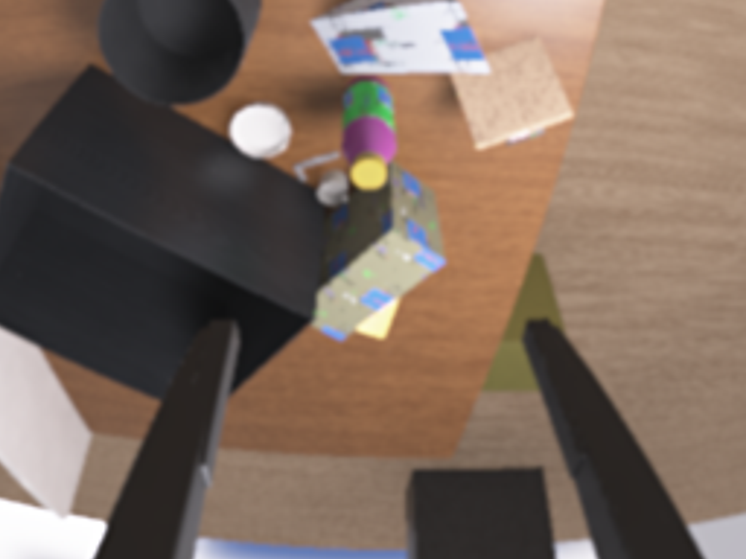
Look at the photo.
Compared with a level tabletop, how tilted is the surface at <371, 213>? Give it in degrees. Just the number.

90

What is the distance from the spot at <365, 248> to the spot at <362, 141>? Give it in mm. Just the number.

130

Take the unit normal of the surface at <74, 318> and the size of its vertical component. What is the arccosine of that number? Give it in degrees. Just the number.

90

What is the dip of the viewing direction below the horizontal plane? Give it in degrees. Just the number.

44

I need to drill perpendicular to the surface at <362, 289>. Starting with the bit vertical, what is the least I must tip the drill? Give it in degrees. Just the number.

0

